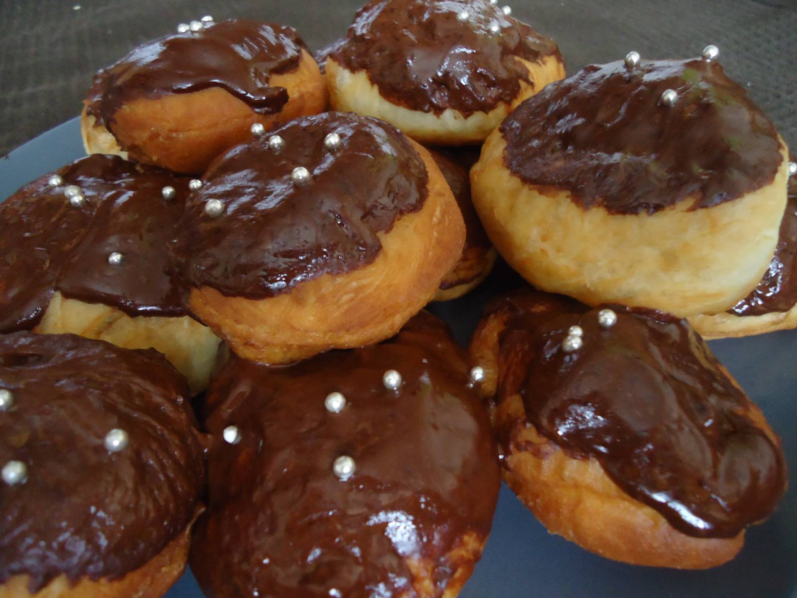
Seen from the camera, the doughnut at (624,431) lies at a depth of 16.0 cm.
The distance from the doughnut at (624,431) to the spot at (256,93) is 13.3 cm.
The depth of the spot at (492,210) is 19.8 cm.
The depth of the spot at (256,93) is 21.2 cm.
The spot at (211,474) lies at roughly 17.0 cm from the camera.
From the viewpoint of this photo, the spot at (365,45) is 22.2 cm away.
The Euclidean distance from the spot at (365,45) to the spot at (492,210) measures 6.6 cm.
